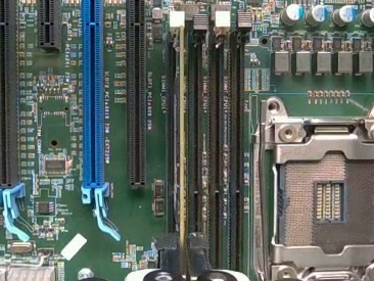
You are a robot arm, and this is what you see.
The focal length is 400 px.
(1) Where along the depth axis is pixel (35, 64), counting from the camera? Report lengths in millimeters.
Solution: 188
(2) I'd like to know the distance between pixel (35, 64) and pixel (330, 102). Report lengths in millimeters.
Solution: 148
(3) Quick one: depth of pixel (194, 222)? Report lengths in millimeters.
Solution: 202
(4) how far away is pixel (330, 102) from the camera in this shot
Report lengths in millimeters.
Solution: 207
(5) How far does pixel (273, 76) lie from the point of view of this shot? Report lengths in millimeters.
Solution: 202
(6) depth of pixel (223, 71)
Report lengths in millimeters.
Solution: 197
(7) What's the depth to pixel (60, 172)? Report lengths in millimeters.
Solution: 194
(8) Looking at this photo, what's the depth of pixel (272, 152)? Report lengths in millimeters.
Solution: 204
